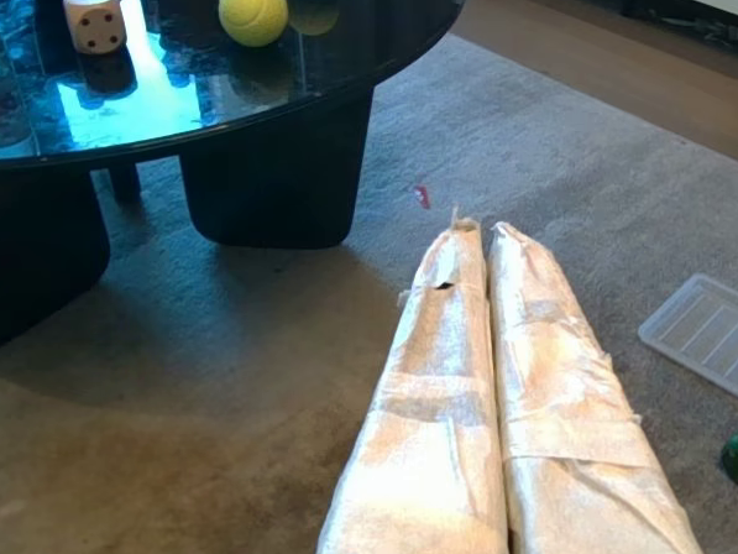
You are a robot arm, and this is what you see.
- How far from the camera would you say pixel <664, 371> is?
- 1040mm.
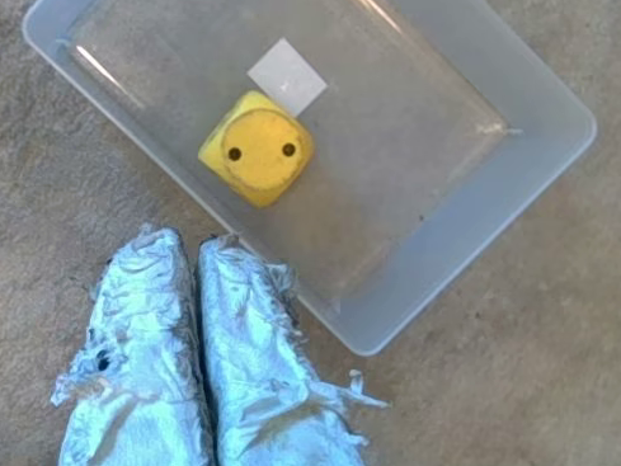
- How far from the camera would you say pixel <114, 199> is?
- 503mm.
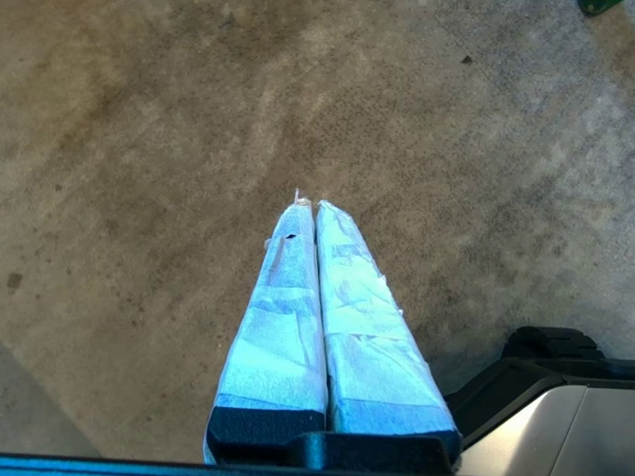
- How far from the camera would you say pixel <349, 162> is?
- 603mm.
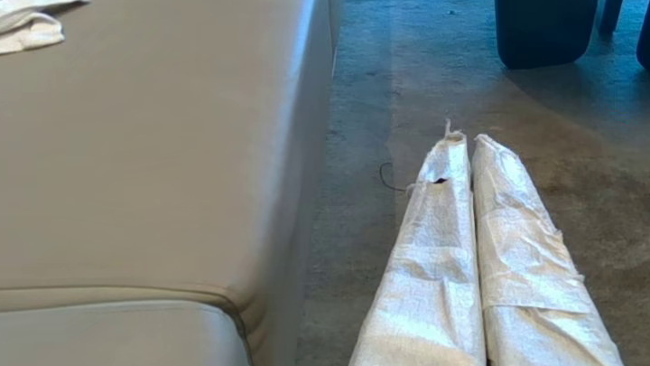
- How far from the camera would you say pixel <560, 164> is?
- 1164mm.
